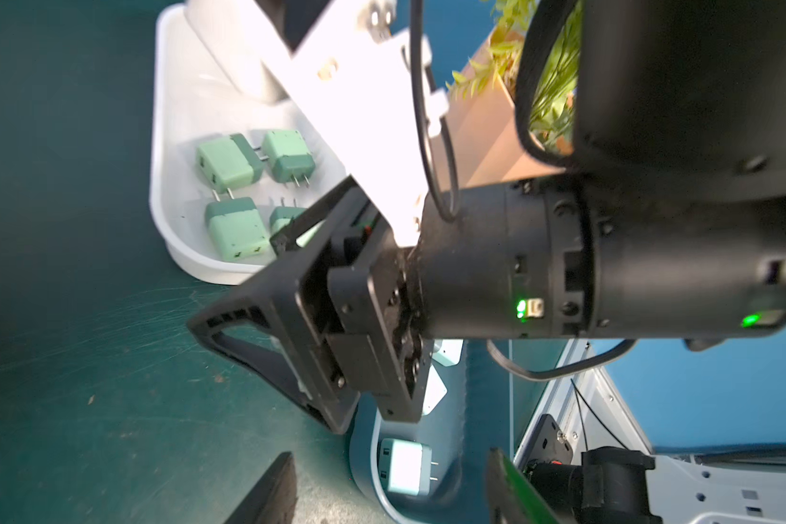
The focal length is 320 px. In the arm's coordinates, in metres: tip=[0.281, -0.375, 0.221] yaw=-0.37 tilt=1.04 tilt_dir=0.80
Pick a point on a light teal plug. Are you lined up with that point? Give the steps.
Light teal plug: pixel (237, 229)
Going straight down, the gripper lands at: (247, 435)
Error right in the picture: about -0.041 m
Error up in the picture: about 0.148 m
Picture right, in the arm's axes = (cos(yaw), sin(yaw)) = (cos(-0.37), sin(-0.37)) = (0.932, -0.362)
Picture up, in the arm's axes = (-sin(yaw), cos(yaw)) = (0.362, 0.932)
Move = error right * picture right + error up * picture up = -0.041 * (0.932, -0.362) + 0.148 * (0.362, 0.932) = (0.015, 0.153) m
Goal = tip + move = (0.281, -0.375) + (0.015, 0.153) = (0.296, -0.222) m
Length of the move = sqrt(0.015^2 + 0.153^2) = 0.154 m
Lined up (within 0.02 m)? 0.154 >= 0.02, so no
